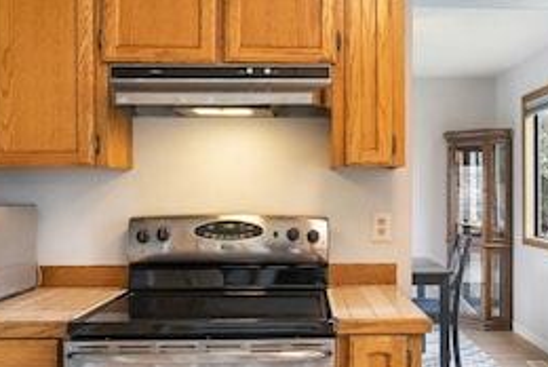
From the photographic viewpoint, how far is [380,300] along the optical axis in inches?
100

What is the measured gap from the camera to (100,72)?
8.75ft

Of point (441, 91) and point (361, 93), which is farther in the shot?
point (441, 91)

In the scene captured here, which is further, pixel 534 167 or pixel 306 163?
pixel 534 167

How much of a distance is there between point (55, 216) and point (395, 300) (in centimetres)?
135

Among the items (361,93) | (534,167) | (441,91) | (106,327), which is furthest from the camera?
(441,91)

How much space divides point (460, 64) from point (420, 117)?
101cm

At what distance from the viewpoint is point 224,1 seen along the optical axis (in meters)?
2.66

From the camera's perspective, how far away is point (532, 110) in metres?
6.32

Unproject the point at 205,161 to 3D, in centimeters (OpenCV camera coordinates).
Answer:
(-26, -8, 299)

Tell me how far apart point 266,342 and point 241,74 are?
3.03 ft

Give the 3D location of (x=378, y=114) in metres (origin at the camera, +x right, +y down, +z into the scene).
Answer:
(0.37, -0.24, 2.62)

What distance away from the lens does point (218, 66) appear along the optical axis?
2635 millimetres

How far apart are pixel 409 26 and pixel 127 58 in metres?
1.14

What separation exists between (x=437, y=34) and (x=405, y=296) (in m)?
3.08

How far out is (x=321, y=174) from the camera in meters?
2.97

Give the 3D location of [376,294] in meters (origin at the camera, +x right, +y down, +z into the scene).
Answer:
(0.37, 0.40, 2.70)

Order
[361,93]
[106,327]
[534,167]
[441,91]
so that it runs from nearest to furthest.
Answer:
[106,327]
[361,93]
[534,167]
[441,91]

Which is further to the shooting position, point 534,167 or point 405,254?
point 534,167

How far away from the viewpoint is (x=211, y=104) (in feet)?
8.55

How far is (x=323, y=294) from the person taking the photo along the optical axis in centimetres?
274

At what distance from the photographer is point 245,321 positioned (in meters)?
2.19

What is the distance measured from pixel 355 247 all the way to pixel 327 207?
19 centimetres
